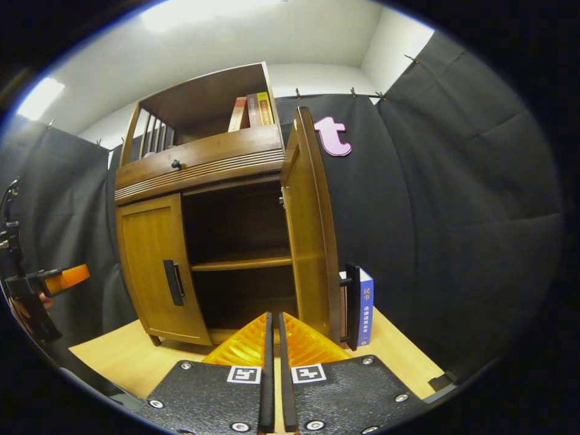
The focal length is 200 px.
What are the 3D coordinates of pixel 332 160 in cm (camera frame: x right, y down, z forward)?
(23.5, -34.4, 98.8)

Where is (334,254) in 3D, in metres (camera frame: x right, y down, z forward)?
(0.039, 0.036, 0.165)

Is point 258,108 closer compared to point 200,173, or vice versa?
point 200,173

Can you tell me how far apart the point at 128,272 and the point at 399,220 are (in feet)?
4.003

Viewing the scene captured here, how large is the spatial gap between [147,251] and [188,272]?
0.155 metres

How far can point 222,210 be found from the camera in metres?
0.846

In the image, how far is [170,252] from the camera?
1.464 ft

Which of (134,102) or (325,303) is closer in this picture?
(325,303)

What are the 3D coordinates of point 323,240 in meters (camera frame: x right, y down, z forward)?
(0.029, 0.023, 0.167)

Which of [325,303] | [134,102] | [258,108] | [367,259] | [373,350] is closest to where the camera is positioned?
[325,303]

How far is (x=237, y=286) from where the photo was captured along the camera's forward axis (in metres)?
0.850

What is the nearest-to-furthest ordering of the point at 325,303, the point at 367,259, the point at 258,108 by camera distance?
the point at 325,303 < the point at 258,108 < the point at 367,259

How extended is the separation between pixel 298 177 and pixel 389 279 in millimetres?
957

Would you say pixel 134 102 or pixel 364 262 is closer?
pixel 364 262

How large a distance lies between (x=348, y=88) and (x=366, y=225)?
1.107 m

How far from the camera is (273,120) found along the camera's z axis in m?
0.615

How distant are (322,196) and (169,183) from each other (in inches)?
18.49

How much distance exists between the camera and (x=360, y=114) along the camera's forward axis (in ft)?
3.320

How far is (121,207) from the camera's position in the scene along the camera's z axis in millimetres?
453

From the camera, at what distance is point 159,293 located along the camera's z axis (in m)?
0.441

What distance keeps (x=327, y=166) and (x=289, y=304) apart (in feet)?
2.583

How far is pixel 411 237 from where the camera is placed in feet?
2.985

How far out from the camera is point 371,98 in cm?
106.0
